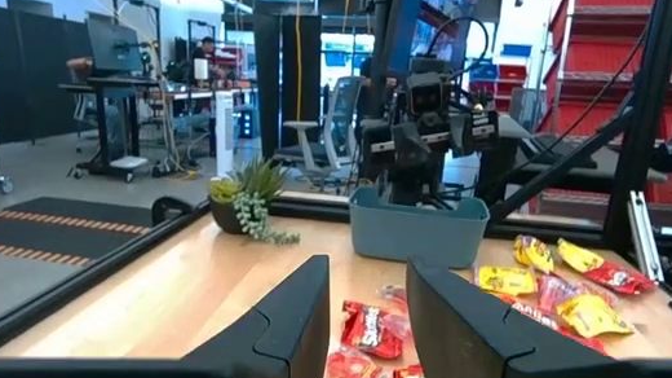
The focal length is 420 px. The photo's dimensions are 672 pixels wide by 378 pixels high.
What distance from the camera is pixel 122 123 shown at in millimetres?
4416

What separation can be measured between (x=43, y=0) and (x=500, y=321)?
5.828 m

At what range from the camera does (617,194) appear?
2.305 feet

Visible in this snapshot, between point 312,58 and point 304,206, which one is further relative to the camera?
point 312,58

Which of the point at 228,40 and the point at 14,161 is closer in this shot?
the point at 14,161

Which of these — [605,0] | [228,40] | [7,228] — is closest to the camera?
[605,0]

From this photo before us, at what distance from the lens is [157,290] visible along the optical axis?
0.497 meters

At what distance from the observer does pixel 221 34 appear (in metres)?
5.536

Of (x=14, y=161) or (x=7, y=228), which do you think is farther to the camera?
(x=14, y=161)

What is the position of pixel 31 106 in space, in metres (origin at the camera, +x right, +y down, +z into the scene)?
(-3.291, -0.886, 4.525)

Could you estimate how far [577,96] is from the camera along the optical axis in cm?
254.6

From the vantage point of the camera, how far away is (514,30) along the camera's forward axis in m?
4.698

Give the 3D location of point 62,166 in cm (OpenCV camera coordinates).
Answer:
(-298.2, -24.5, 455.5)

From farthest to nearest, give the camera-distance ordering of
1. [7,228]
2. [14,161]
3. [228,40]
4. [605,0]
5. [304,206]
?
[228,40] > [14,161] > [7,228] > [605,0] > [304,206]

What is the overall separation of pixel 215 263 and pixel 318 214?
256mm

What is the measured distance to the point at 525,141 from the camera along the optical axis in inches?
47.42

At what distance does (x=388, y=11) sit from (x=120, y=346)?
3.466 feet

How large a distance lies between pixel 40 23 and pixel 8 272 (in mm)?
3435

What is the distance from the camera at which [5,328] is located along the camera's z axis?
387 mm

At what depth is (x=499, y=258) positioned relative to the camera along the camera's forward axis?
65.0cm

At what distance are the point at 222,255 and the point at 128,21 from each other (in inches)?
197.00

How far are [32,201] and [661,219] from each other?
465.5 cm

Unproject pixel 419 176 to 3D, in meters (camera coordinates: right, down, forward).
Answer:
(0.147, -0.021, 0.740)
